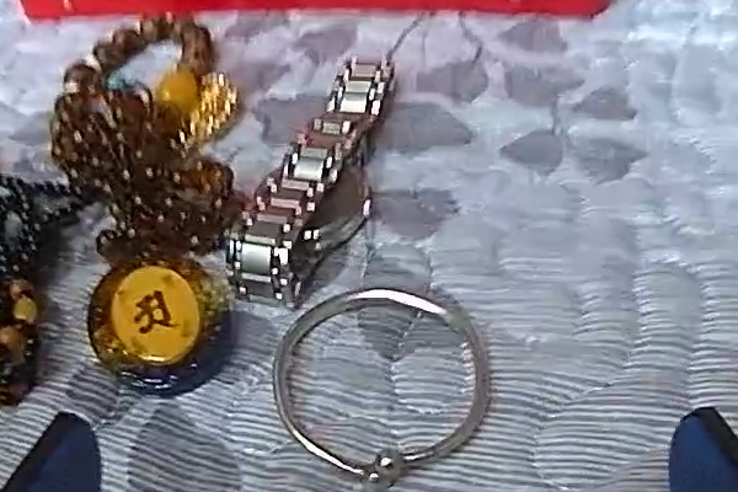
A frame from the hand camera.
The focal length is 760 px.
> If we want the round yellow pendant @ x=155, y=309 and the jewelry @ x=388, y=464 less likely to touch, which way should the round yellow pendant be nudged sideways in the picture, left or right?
left
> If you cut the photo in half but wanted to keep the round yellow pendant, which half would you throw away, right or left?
right
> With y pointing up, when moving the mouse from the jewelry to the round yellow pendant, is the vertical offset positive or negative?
positive
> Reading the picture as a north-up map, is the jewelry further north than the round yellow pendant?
no
